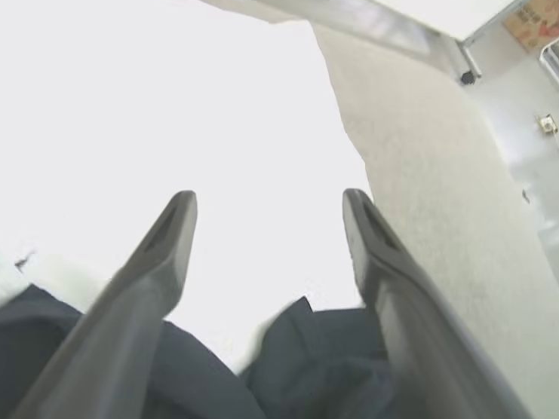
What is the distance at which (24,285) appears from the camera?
19.8cm

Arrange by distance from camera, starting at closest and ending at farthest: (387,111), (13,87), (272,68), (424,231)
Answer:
(13,87) < (272,68) < (424,231) < (387,111)

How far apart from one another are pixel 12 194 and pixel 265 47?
0.284 metres

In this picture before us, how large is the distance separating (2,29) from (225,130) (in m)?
0.178

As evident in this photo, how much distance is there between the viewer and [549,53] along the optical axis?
105.08 inches

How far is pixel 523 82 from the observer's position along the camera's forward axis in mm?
2258

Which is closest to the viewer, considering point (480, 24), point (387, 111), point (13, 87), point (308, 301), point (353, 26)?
point (13, 87)

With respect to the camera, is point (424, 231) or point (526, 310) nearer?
point (424, 231)

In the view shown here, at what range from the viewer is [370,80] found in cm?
49.4

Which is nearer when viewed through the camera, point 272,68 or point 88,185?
point 88,185

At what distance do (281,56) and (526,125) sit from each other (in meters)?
2.115

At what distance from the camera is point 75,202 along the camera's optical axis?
225 mm

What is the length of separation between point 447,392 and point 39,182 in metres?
0.234

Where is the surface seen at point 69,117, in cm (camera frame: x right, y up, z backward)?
(-14.4, 6.3, -23.9)

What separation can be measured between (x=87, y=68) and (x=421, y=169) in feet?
1.274

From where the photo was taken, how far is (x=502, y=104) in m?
1.952

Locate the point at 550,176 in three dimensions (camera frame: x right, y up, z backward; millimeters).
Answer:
(1367, 168, -1924)

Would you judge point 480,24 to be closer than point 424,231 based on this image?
No

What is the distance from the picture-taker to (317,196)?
1.137 feet

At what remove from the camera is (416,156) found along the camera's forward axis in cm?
47.9

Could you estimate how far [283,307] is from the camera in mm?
292

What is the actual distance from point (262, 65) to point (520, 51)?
9.259 feet

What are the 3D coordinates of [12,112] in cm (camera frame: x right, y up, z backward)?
(-17.1, 6.2, -21.9)
